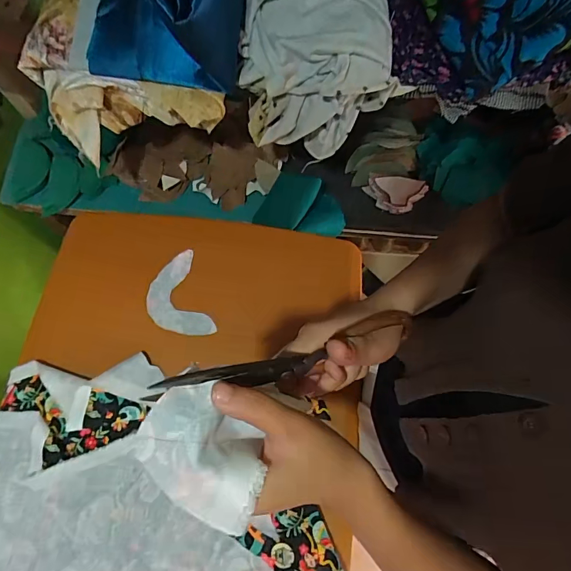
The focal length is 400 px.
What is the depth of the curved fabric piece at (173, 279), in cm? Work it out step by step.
Edges: (181, 252), (207, 335)
Physical span ≈ 13.2 cm
Span in pixels = √((207 - 181)² + (335 - 252)²) = 87 px
Distance = focal length × physical span / span in pixels = 400 × 13.2 / 87 = 60.7 cm
